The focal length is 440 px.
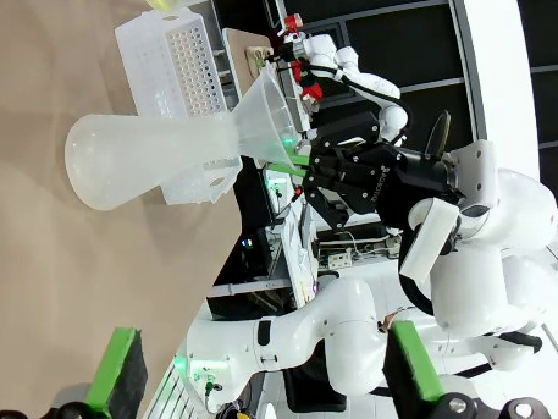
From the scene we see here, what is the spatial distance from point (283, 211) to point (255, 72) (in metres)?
0.679

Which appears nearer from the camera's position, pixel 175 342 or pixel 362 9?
pixel 175 342

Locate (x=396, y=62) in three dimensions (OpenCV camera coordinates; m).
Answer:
(1.157, -1.439, 4.088)

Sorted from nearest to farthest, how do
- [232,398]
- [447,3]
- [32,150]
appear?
[32,150], [232,398], [447,3]

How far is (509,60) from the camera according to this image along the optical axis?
3764mm

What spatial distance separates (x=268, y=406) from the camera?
3.916 feet

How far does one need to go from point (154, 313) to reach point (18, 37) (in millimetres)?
360

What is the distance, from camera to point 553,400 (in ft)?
8.220

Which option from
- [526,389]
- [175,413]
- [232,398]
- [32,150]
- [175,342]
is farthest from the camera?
[526,389]

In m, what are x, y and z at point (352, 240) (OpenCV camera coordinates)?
(0.829, 0.344, 4.946)

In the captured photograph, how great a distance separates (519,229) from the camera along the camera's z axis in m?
0.454

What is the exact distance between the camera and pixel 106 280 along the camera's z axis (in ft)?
1.464

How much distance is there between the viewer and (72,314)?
0.377m

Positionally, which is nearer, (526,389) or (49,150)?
(49,150)

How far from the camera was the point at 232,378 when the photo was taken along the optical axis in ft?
2.847

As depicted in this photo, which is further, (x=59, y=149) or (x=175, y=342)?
(x=175, y=342)

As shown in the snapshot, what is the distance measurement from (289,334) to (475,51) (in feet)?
12.823

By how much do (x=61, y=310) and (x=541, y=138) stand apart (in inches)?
188.13

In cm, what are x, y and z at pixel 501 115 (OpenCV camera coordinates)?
(223.2, -94.3, 398.9)

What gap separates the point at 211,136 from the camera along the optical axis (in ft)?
1.317

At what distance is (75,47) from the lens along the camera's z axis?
0.448 m

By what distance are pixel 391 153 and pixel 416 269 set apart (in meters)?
0.118

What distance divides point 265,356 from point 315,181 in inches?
20.72
